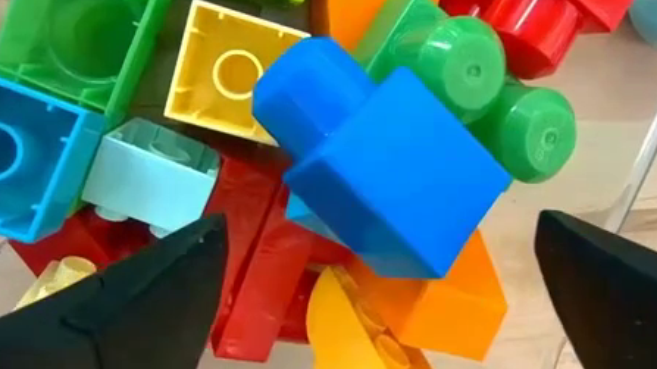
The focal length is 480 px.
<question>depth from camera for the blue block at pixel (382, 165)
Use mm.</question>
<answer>About 100 millimeters.</answer>
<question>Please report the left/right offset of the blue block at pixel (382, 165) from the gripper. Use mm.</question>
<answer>Left by 2 millimeters.</answer>
